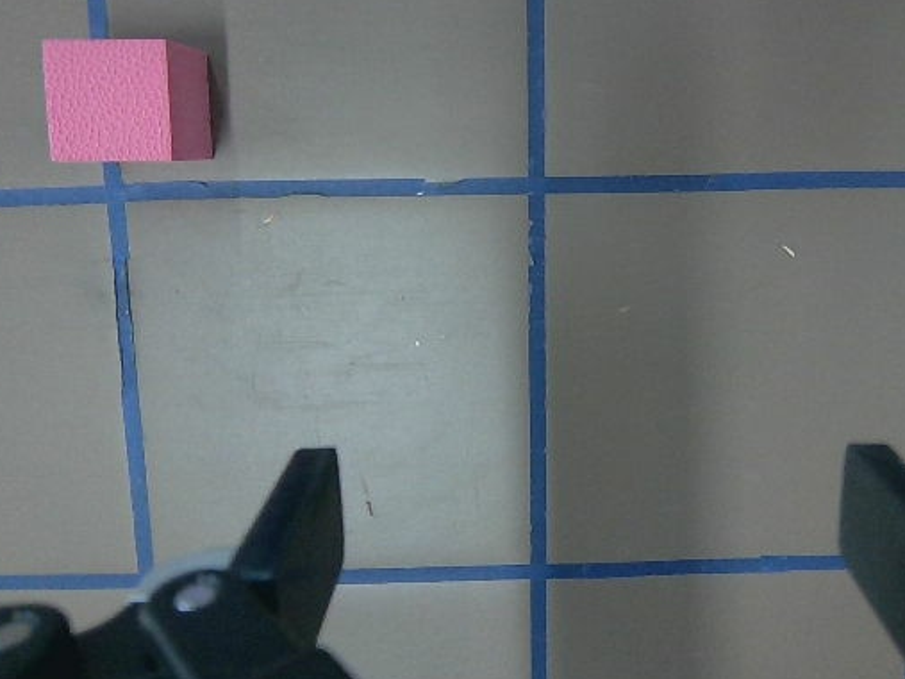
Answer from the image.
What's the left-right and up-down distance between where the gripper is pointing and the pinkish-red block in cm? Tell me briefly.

About 21.4 cm left and 6.2 cm up.

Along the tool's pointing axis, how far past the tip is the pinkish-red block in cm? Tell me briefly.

Looks like 26.2 cm.

